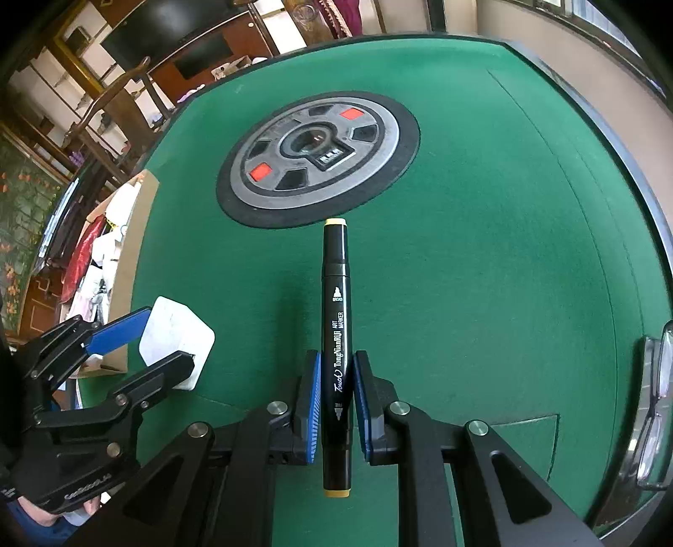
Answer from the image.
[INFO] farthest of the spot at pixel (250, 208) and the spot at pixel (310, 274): the spot at pixel (250, 208)
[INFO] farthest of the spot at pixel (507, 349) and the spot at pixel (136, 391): the spot at pixel (507, 349)
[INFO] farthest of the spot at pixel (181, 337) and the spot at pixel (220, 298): the spot at pixel (220, 298)
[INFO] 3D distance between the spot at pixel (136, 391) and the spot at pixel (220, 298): 123 millimetres
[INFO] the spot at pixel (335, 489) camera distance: 97 millimetres
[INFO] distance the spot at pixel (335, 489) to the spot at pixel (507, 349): 129 millimetres
